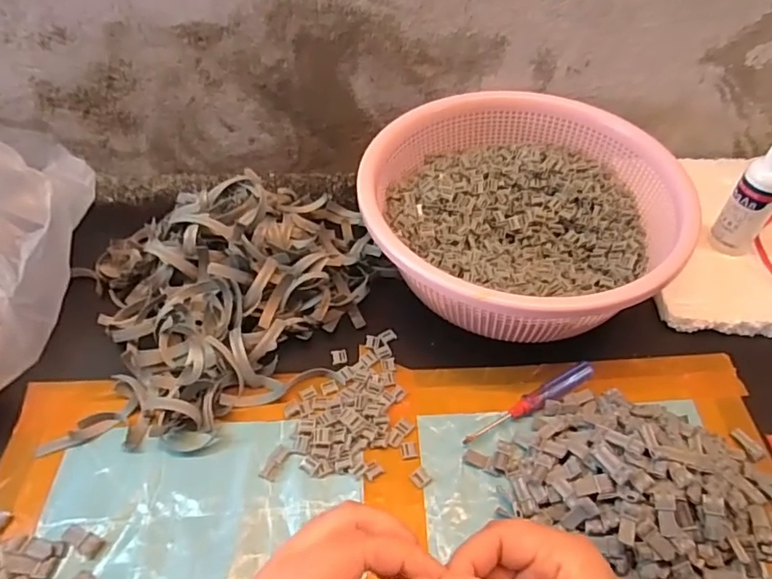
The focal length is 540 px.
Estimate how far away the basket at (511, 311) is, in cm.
47.9
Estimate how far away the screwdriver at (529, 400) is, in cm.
42.1
